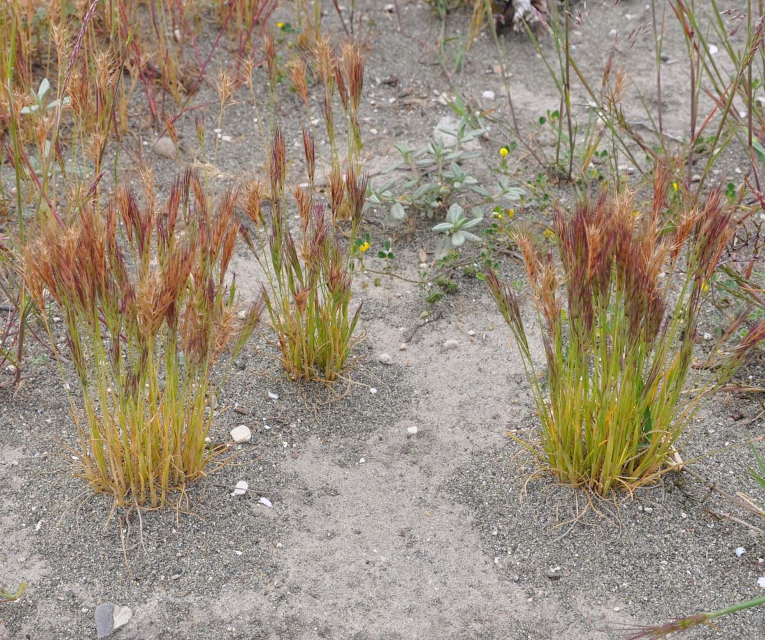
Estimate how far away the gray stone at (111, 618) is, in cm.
204.7
